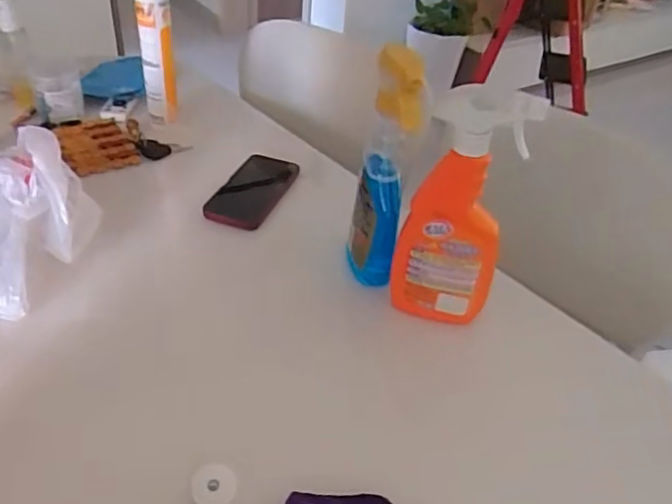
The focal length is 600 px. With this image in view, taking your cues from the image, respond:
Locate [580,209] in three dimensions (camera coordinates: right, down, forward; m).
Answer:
(0.335, -0.059, 0.843)

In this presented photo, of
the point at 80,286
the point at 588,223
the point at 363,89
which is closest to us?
the point at 80,286

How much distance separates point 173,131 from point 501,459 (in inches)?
27.20

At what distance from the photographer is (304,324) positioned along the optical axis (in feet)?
2.191

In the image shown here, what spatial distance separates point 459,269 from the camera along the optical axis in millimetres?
624

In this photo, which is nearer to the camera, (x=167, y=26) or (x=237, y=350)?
(x=237, y=350)

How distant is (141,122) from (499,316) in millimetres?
630

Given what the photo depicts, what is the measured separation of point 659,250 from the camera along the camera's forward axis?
808mm

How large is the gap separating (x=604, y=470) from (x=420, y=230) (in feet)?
0.920

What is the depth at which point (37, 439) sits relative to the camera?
0.536 meters

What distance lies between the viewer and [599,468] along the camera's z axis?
559mm

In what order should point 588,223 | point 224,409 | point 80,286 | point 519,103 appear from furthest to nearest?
1. point 588,223
2. point 80,286
3. point 224,409
4. point 519,103

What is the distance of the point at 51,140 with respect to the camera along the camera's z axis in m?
0.659

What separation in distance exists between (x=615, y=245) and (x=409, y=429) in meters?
0.434

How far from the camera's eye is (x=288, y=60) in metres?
1.155

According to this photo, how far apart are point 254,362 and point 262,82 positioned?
725mm

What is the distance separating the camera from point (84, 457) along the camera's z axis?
533 millimetres

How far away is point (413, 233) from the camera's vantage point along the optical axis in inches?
24.20

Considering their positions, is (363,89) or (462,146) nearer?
(462,146)

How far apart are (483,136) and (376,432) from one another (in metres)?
0.300

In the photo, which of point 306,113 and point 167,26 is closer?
point 167,26

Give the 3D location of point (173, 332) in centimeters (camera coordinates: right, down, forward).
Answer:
(-17.8, 8.8, 65.0)

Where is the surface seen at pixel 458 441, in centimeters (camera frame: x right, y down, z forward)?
(11.9, 18.5, 58.6)
